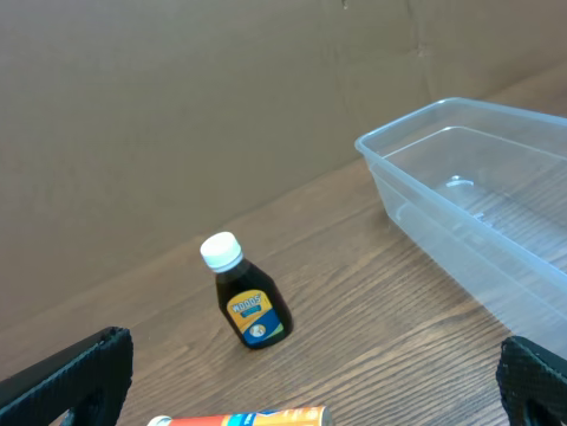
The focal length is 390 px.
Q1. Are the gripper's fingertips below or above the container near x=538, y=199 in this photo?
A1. In the photo, the gripper's fingertips are below the container near x=538, y=199.

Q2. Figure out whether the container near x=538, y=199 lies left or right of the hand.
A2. Should be right.

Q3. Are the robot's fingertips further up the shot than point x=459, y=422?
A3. Yes.

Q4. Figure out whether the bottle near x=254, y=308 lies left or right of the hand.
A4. Should be left.

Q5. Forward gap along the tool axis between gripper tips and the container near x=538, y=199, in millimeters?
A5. That'd be 269 mm.

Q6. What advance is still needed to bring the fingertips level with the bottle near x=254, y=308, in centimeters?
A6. 18.7 cm ahead.

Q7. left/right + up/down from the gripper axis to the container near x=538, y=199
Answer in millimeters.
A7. Go 217 mm to the right and 78 mm down.

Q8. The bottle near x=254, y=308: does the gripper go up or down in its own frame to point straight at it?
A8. In the gripper frame, the vertical direction toward the bottle near x=254, y=308 is down.

